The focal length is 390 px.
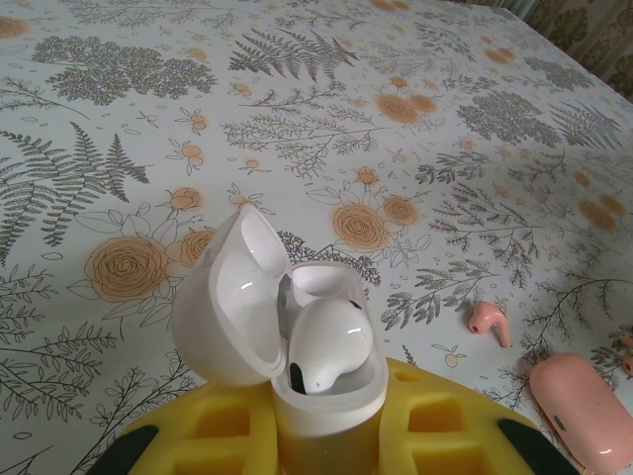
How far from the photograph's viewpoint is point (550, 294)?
0.931 feet

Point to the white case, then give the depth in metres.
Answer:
(328,417), 0.060 metres

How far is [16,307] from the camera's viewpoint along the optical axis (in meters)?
0.176

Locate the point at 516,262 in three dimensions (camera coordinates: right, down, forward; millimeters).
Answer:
(151, 19, 295)

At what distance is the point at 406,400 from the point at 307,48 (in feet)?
1.348

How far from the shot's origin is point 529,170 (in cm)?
38.5

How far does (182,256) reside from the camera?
217 mm

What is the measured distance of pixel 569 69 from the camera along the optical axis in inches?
24.42

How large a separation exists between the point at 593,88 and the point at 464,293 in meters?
0.545

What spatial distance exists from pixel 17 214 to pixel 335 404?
0.724 ft

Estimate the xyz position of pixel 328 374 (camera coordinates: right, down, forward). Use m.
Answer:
(0.002, 0.023, 0.066)

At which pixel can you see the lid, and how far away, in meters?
(233, 297), 0.067 meters

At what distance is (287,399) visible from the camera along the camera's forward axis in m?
0.062

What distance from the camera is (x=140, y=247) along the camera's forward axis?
0.213 metres

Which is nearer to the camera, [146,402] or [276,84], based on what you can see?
[146,402]

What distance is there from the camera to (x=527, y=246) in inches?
12.23

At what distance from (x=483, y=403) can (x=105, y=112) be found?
11.55 inches

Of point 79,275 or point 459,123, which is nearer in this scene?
point 79,275

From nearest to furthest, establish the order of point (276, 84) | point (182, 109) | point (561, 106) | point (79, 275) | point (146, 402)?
point (146, 402) → point (79, 275) → point (182, 109) → point (276, 84) → point (561, 106)
